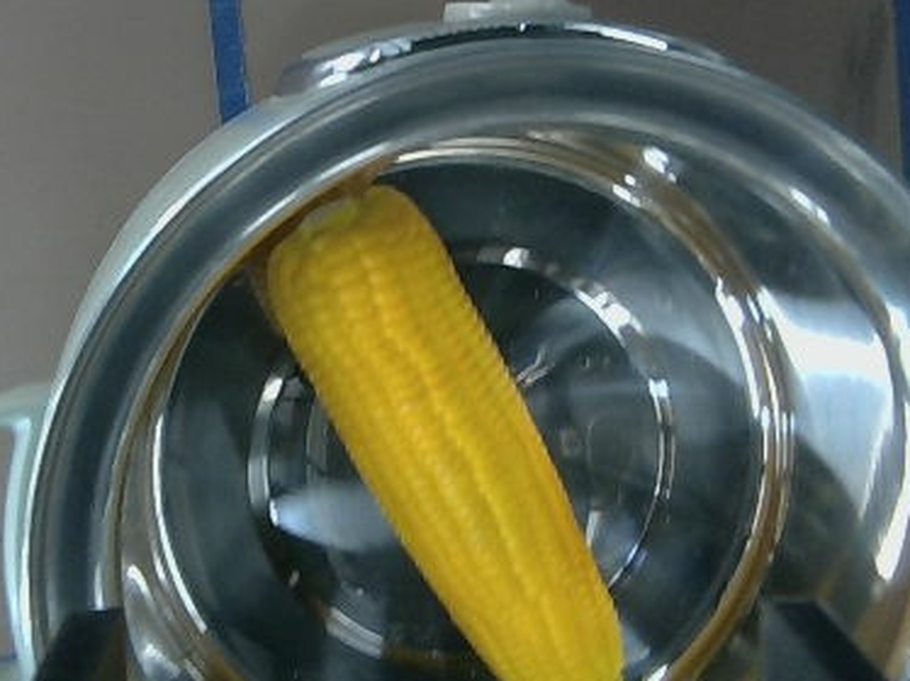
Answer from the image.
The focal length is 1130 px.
Question: What is the depth value of the corn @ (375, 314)?
Answer: 28.0 centimeters

Question: Align with the pot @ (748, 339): left or right?
Answer: right

Question: Which direction and how far sideways to align the fingertips with the corn?
Answer: 0.5 centimeters to the left

Question: how far is the pot in front of gripper along the direction its pointing
Answer: 16.5 centimeters

Question: Give the vertical distance between the gripper's pointing direction and the corn in the hand-mounted camera view.
Answer: 2.5 centimeters up

